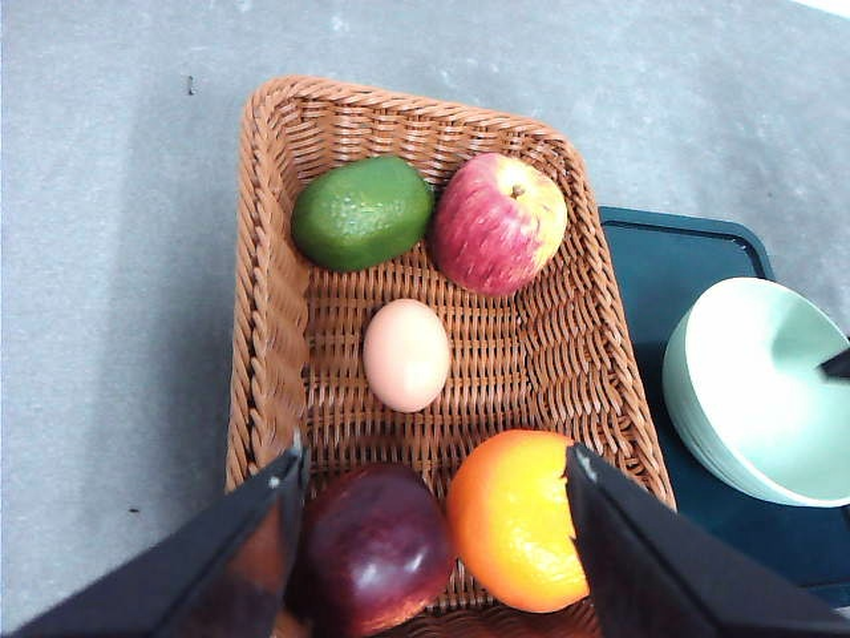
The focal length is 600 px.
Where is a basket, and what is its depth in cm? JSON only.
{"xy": [541, 355], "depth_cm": 34.9}
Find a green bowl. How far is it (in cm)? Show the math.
Pixel: (753, 406)
Endpoints: (756, 279), (756, 496)
Apparent span = 496 - 279 = 217 px
True span: about 13.5 cm
Depth = focal length * true span / apparent span = 600 * 13.5 / 217 = 37.3 cm
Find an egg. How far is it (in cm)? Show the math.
Pixel: (405, 342)
Endpoints: (406, 299), (406, 412)
Apparent span = 412 - 299 = 113 px
True span: about 5.8 cm
Depth = focal length * true span / apparent span = 600 * 5.8 / 113 = 30.8 cm
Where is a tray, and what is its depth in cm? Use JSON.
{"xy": [668, 255], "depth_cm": 44.8}
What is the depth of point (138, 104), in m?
0.358
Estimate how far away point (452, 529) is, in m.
0.268
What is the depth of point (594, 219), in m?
0.351
